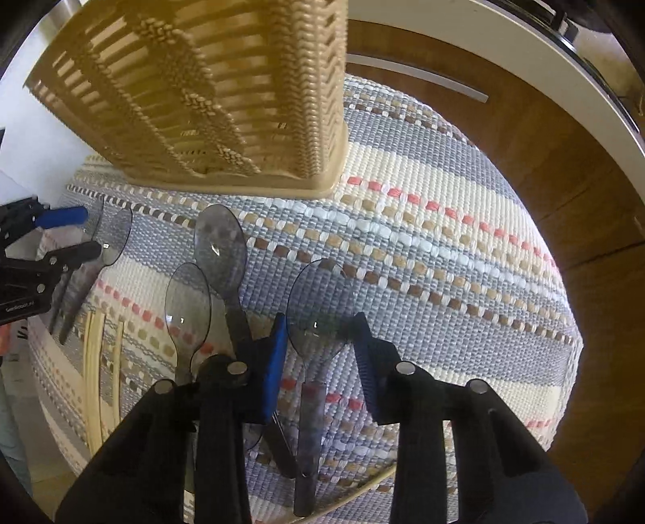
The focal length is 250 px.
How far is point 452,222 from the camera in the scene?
5.54 inches

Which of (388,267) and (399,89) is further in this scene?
(399,89)

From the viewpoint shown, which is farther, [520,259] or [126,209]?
[126,209]

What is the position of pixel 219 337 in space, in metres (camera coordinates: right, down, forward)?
(-0.059, 0.044, 0.131)

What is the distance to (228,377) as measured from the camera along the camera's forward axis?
0.240 feet

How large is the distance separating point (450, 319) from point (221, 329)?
0.134m

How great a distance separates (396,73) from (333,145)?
14.6 cm

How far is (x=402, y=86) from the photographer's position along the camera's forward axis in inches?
7.41

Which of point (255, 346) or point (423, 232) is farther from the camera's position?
point (423, 232)

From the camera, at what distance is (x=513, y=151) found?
0.216m

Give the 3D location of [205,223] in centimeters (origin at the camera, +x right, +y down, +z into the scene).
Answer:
(-7.5, -2.5, 14.7)

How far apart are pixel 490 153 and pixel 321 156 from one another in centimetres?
26.1

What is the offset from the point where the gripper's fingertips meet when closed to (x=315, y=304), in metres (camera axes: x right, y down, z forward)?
(-0.005, -0.014, 0.004)

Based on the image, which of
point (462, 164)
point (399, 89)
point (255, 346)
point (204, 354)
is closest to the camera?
point (255, 346)

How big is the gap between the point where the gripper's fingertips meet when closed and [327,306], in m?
0.013

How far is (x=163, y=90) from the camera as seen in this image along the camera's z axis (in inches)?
2.54

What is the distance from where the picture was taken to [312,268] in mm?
138

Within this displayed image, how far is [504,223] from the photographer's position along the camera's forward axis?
5.47 inches

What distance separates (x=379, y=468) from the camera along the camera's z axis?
109 mm

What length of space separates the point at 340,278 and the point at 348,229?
0.029 meters

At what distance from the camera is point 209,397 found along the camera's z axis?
0.063m

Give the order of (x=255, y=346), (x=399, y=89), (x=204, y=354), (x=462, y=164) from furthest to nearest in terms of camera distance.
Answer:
(x=399, y=89) > (x=462, y=164) > (x=204, y=354) > (x=255, y=346)

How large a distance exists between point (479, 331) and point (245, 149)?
0.546 feet

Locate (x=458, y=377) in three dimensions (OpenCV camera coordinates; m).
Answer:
(0.081, 0.068, 0.120)

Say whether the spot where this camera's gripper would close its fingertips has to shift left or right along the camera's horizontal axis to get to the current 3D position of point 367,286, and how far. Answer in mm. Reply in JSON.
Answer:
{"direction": "right", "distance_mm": 24}

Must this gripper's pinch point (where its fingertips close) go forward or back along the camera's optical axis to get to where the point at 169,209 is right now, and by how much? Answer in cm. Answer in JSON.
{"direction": "forward", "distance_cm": 2.3}

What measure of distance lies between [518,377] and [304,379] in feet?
0.476
